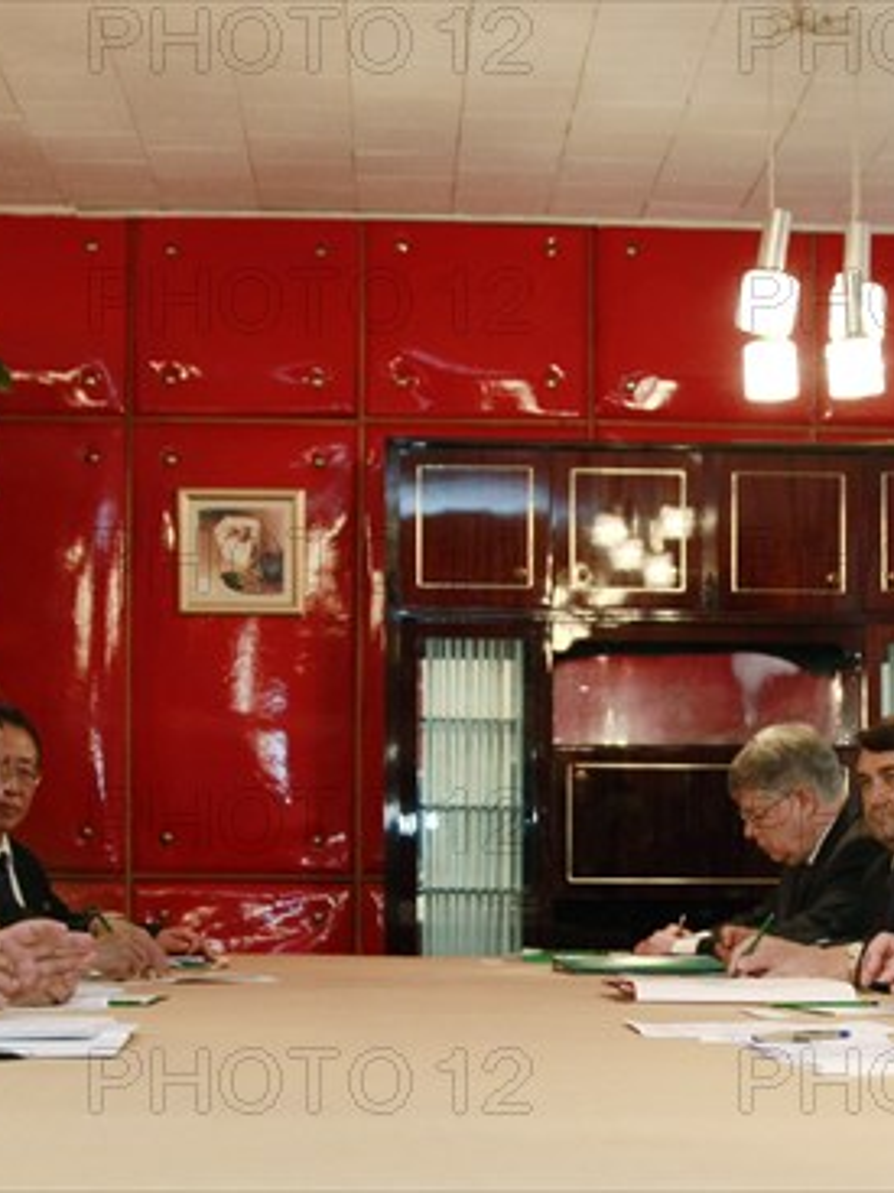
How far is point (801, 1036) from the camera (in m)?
3.45
